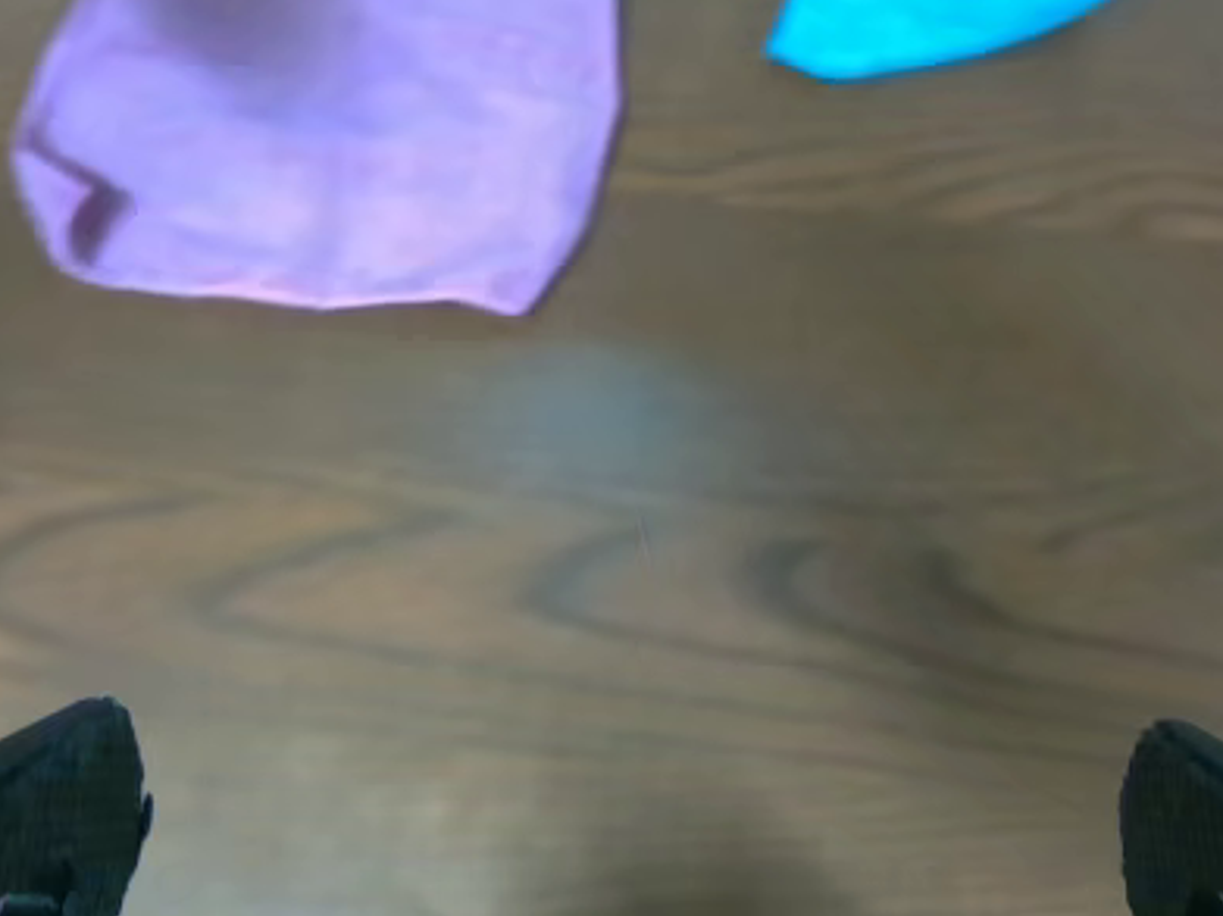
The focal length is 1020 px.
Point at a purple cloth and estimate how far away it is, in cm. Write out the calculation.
Pixel: (326, 104)
Opposite edges: (39, 73), (617, 102)
Size in pixels = √((617 - 39)² + (102 - 73)²) = 579 px
Real size ≈ 30.2 cm
Depth = focal length × real size / size in pixels = 1020 × 30.2 / 579 = 53.2 cm
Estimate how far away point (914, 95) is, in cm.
55.8
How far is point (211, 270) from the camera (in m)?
0.481
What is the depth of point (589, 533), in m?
0.438
